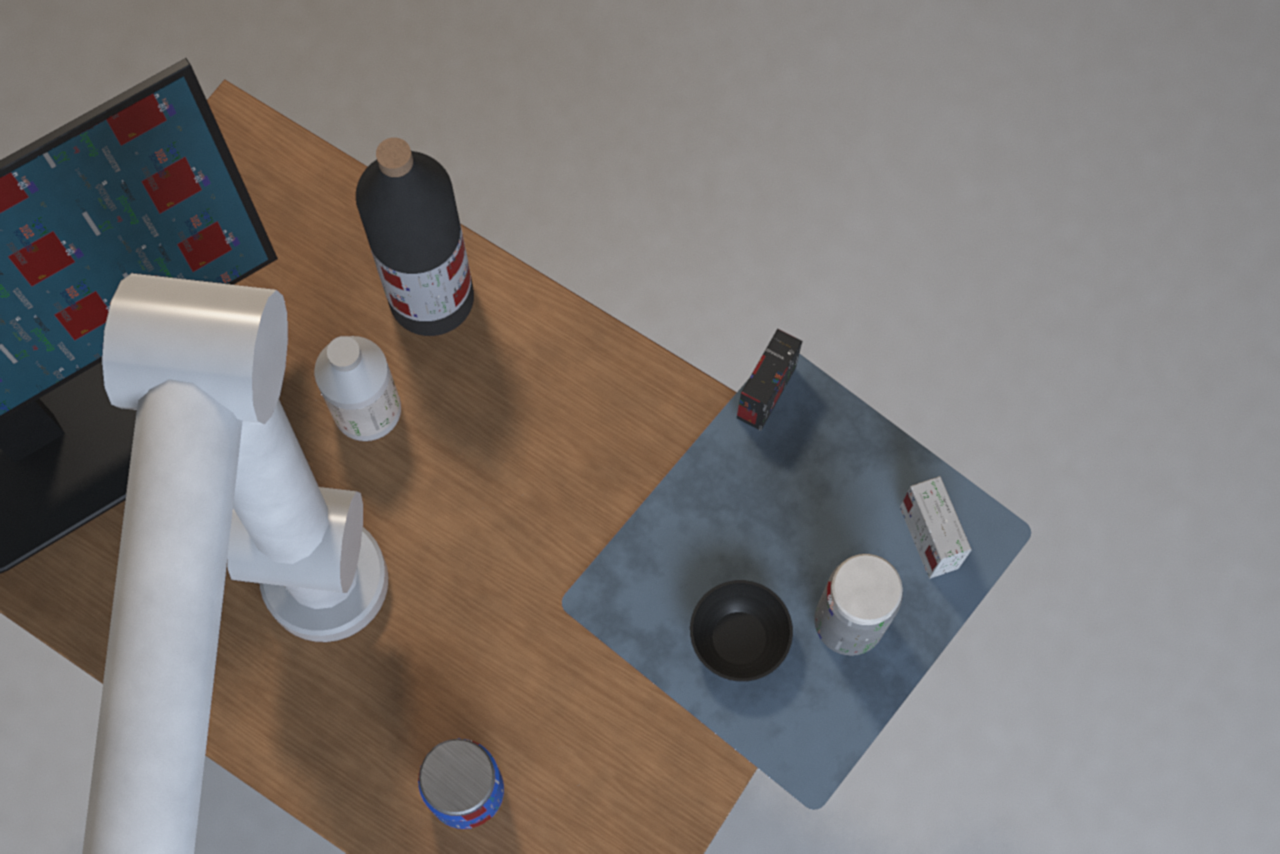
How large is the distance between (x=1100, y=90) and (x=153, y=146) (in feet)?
6.06

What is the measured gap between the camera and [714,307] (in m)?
2.71

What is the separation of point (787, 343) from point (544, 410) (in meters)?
0.25

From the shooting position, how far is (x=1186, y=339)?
2697 mm

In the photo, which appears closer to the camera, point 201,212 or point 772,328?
point 201,212

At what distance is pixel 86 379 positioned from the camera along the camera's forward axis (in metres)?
1.76

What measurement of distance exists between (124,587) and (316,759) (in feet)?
1.85

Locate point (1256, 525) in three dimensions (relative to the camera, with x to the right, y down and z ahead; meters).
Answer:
(0.909, 0.145, 2.602)

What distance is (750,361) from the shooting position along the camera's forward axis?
2680 mm

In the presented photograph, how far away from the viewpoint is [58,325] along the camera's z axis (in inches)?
60.97

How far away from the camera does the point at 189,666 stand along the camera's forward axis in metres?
1.12

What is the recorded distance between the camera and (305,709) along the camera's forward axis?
1.67m

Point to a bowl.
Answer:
(741,630)

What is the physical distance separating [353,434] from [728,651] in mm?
425

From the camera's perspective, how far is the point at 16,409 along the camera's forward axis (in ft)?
5.35

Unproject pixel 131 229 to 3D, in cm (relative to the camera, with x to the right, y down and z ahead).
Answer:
(-42.9, -16.7, 148.9)

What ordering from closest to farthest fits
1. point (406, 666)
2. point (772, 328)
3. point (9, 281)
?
point (9, 281)
point (406, 666)
point (772, 328)

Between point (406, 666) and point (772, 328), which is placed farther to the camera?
point (772, 328)
